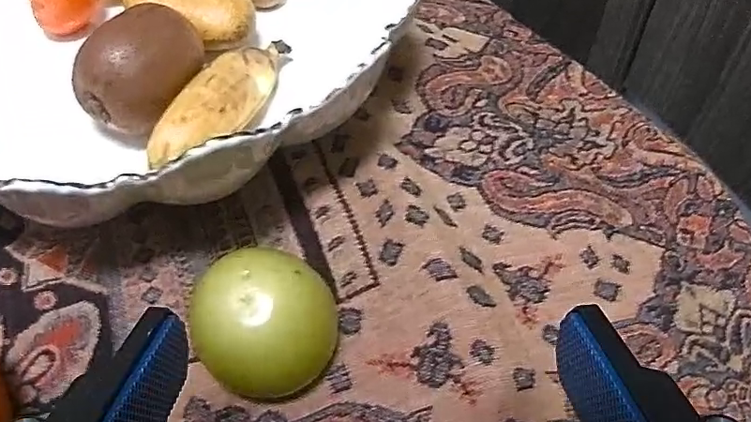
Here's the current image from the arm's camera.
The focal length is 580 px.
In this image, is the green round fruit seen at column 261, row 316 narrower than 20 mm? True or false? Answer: False
